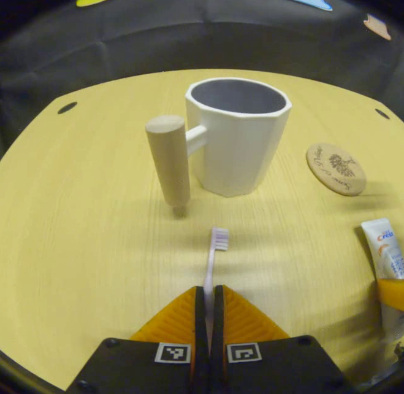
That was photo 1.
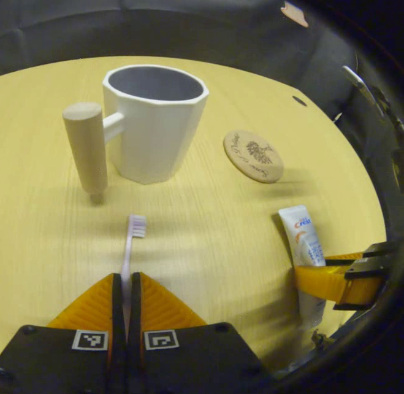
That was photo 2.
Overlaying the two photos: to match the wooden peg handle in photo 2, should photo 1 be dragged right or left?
Left.

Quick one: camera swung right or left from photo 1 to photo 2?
Right.

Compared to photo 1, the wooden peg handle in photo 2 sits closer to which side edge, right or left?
Left.

